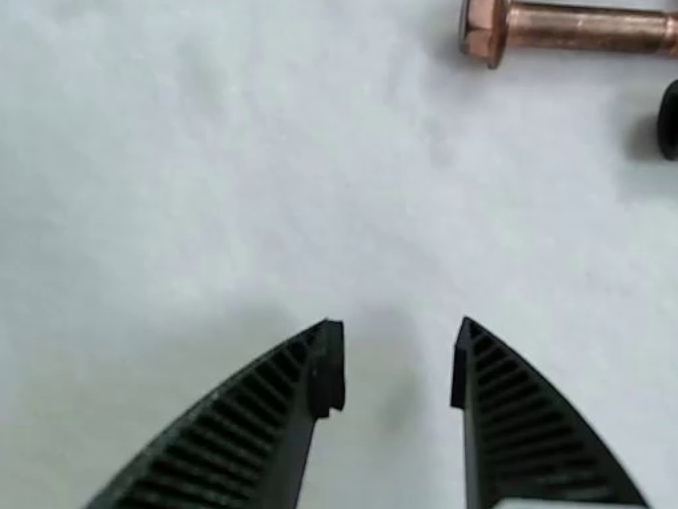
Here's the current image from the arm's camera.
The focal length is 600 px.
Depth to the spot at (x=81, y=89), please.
16.1 cm
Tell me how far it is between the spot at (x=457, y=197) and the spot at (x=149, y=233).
7.6 cm
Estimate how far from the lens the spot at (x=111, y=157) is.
15.7 cm
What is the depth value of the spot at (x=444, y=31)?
14.8 cm
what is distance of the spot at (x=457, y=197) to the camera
14.2 cm
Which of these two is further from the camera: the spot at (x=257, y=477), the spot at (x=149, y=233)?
The spot at (x=149, y=233)
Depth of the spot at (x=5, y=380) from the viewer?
15.3 cm
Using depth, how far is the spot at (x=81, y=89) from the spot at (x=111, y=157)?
2.1 cm
